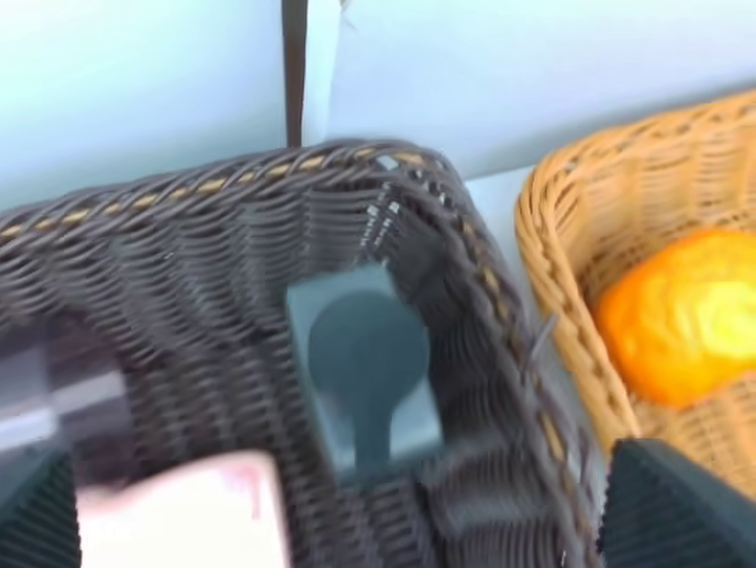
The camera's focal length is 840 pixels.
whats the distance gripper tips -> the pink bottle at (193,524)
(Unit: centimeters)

approx. 18.5 cm

